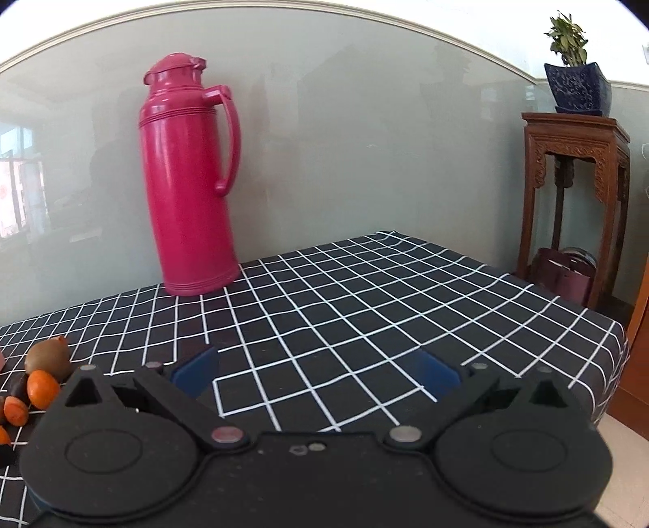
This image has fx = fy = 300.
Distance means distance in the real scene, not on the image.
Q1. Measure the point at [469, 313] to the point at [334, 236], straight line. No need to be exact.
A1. 38 cm

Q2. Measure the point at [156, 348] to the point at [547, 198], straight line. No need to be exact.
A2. 130 cm

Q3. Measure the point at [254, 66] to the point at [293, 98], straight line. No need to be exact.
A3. 10 cm

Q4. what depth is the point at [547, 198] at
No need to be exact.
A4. 90 cm

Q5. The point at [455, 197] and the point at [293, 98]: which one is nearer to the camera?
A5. the point at [293, 98]

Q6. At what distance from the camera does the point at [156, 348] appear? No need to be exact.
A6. 31 cm

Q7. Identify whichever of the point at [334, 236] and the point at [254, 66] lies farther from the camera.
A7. the point at [334, 236]

